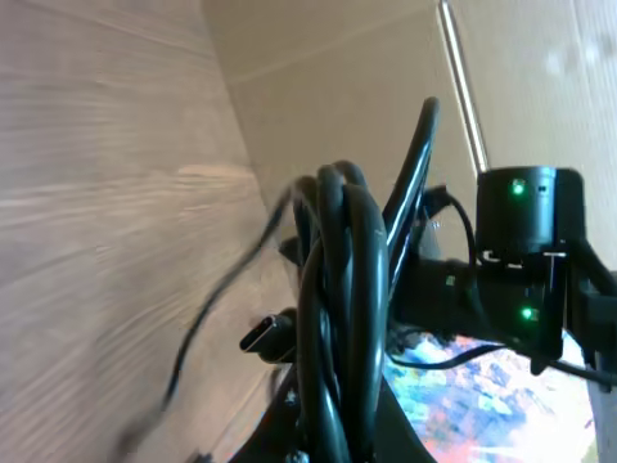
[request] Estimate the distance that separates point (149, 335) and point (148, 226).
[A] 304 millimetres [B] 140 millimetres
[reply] [B] 140 millimetres
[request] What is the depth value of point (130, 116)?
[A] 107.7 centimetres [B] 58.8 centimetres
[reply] [B] 58.8 centimetres
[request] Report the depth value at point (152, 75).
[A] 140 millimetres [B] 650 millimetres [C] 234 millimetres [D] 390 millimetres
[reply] [B] 650 millimetres
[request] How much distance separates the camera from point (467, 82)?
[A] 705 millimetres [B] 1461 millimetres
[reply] [A] 705 millimetres
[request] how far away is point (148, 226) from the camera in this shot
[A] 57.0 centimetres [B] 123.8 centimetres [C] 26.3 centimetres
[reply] [A] 57.0 centimetres
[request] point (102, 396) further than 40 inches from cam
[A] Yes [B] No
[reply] [B] No
